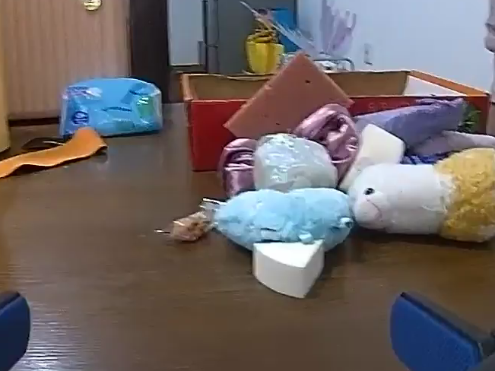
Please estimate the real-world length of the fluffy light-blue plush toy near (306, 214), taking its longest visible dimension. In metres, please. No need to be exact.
~0.09 metres
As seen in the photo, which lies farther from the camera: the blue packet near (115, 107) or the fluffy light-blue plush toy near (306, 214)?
the blue packet
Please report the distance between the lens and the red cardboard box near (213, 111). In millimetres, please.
~553 millimetres
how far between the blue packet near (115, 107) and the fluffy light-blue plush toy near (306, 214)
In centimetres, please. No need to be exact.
~43 centimetres
